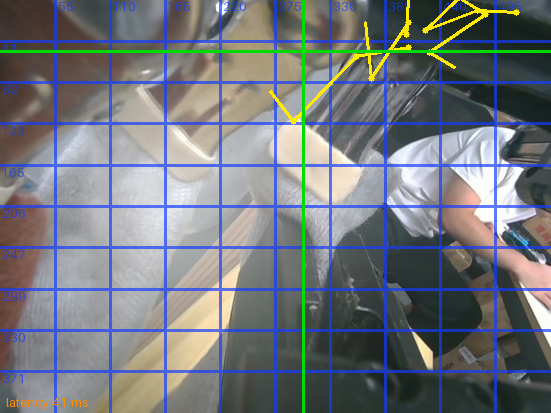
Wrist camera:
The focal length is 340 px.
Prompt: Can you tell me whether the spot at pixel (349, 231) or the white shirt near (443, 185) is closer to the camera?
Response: The spot at pixel (349, 231) is in front.

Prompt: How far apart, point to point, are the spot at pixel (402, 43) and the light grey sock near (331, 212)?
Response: I get 0.036 meters.

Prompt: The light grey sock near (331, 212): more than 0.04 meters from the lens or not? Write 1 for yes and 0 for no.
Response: 1

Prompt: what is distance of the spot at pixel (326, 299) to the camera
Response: 0.068 meters.

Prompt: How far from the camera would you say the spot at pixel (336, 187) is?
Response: Depth: 0.073 meters.

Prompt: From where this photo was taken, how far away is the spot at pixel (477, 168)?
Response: Close to 0.881 meters.

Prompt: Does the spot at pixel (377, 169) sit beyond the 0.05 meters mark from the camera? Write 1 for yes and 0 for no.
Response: 1

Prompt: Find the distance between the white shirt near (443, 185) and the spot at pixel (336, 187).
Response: 0.944 meters

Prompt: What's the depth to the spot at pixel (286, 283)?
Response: I'd say 0.062 meters.

